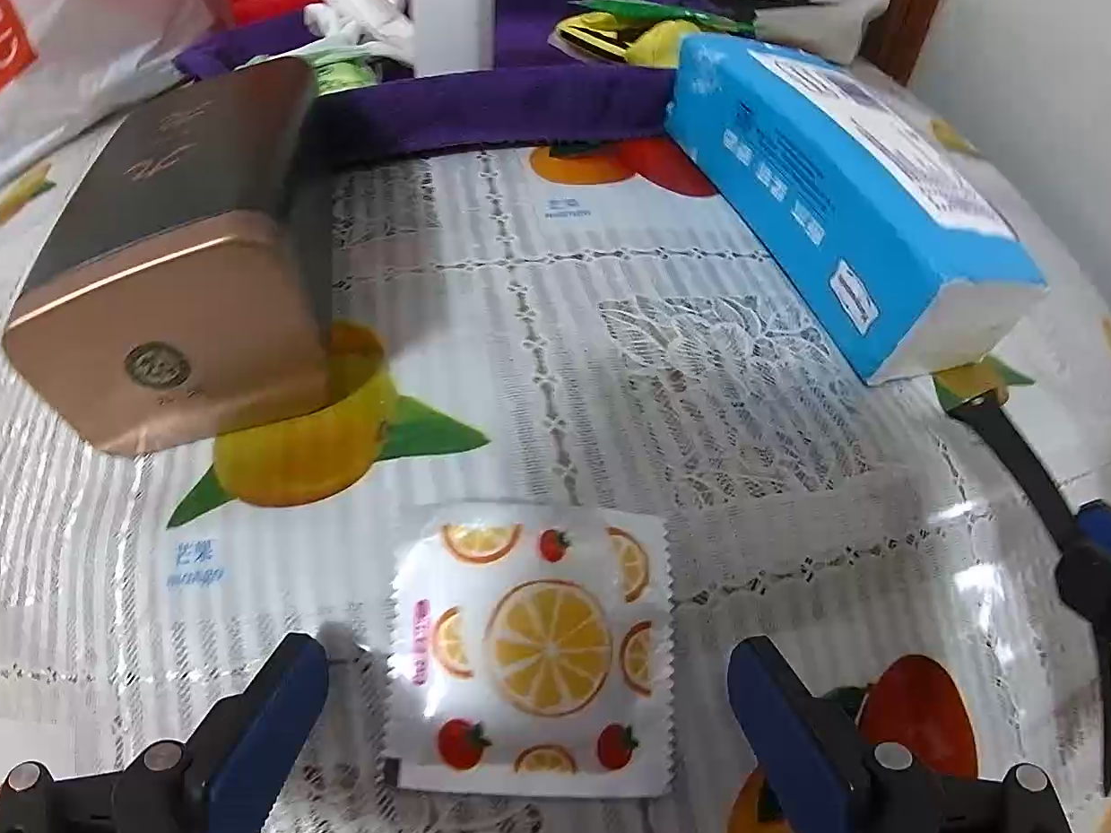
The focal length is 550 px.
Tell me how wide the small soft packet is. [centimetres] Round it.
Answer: 6
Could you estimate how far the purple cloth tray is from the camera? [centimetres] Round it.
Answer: 18
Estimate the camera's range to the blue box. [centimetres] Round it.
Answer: 12
